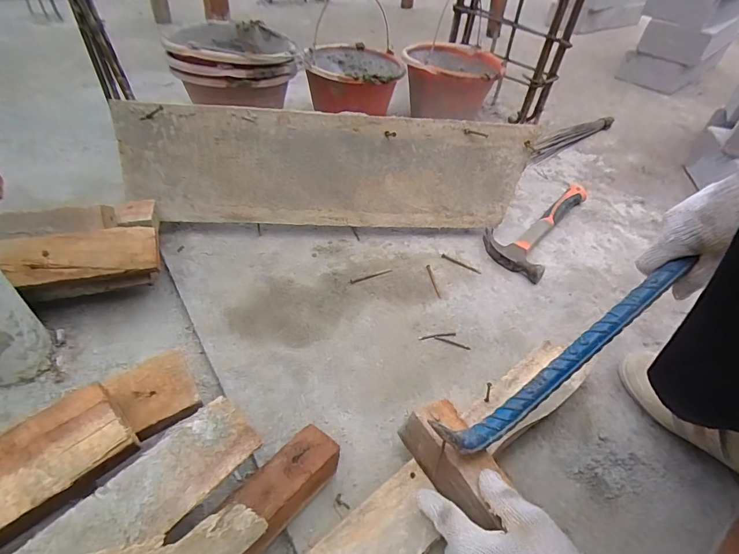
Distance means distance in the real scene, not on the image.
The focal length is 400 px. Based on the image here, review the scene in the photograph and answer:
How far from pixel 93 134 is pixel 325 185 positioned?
0.641 m

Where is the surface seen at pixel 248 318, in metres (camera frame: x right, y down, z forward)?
(-0.167, 0.058, 0.552)

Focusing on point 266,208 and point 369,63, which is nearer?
point 266,208

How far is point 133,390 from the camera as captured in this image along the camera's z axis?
0.355 metres

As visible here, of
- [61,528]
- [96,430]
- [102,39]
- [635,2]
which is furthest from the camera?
[635,2]

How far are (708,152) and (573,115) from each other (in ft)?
1.186

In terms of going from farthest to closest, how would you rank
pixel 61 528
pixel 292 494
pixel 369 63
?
pixel 369 63 > pixel 292 494 > pixel 61 528

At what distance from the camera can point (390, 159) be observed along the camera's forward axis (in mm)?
651

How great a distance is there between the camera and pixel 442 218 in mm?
697

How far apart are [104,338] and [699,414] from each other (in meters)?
0.684

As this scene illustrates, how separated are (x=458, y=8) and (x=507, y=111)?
291mm

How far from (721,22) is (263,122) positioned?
4.728ft

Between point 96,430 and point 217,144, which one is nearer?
point 96,430

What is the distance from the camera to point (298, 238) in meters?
0.683

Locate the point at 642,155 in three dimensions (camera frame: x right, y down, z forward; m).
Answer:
(0.681, -0.302, 0.999)

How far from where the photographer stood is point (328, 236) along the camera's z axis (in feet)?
2.272

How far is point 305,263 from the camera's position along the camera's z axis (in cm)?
64.3

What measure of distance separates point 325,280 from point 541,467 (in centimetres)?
37.5

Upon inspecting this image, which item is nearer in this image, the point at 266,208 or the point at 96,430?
the point at 96,430

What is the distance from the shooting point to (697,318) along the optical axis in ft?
1.159

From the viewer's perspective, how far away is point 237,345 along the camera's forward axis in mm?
515

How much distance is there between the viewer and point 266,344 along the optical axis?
1.712ft

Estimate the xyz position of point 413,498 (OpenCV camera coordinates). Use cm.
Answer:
(4.1, 20.9, 37.7)
